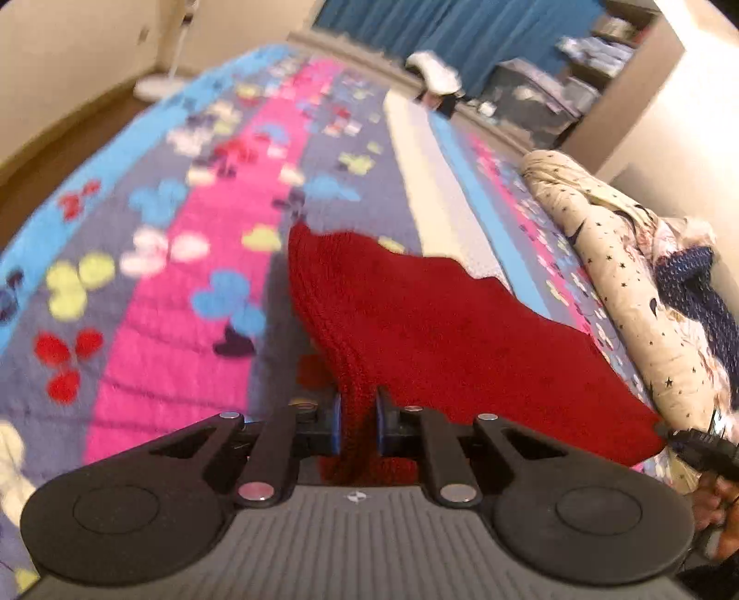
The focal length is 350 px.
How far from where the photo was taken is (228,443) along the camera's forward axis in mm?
77

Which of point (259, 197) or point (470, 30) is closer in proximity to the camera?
point (259, 197)

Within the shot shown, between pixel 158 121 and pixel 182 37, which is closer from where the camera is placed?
pixel 158 121

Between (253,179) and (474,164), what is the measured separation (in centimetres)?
91.3

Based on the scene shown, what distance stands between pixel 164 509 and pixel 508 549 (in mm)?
60

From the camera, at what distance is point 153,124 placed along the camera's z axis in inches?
15.50

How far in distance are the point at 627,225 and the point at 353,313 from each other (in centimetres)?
140.9

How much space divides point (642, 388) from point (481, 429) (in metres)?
0.960

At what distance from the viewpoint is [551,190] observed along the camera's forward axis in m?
1.198

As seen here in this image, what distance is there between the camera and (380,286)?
1.115ft

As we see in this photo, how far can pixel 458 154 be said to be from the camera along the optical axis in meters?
1.041

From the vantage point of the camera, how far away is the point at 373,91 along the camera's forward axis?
111.7cm

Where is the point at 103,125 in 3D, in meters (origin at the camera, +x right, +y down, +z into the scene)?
(-1.143, -0.814, 1.040)

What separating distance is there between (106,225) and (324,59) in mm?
1363

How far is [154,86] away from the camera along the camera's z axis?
1.325 m

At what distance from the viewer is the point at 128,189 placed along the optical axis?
0.294 meters

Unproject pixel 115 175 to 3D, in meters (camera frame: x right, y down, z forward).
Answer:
(-0.279, -0.151, 0.296)

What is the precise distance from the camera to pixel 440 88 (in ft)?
5.502

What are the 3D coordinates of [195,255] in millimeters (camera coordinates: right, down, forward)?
(-152, -49, 289)

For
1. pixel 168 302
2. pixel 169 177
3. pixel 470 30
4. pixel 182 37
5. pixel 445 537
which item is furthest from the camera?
pixel 470 30

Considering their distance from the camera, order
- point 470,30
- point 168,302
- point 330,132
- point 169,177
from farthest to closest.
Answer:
1. point 470,30
2. point 330,132
3. point 169,177
4. point 168,302

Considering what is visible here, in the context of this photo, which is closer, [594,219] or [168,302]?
[168,302]

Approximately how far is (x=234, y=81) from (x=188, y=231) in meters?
0.560
